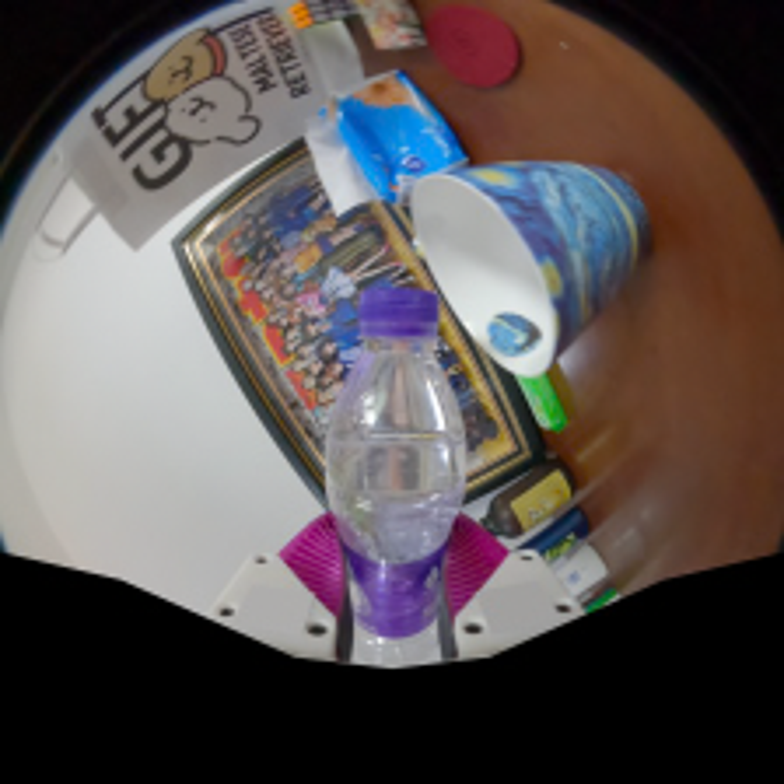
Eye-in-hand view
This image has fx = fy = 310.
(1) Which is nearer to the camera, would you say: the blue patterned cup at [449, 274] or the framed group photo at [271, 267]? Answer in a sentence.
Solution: Looking at the blue patterned cup at [449, 274] and the framed group photo at [271, 267], what sits nearer the lens is the blue patterned cup.
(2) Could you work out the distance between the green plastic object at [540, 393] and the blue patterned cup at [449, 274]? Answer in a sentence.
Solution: The green plastic object at [540, 393] and the blue patterned cup at [449, 274] are 0.221 metres apart.
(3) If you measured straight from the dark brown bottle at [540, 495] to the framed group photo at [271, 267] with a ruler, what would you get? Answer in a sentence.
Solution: In the real scene, the dark brown bottle at [540, 495] and the framed group photo at [271, 267] are separated by 0.486 metres, point to point.
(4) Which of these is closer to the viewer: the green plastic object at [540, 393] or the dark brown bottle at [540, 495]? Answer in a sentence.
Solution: Comparing the green plastic object at [540, 393] with the dark brown bottle at [540, 495], the nearer to the camera is the green plastic object.
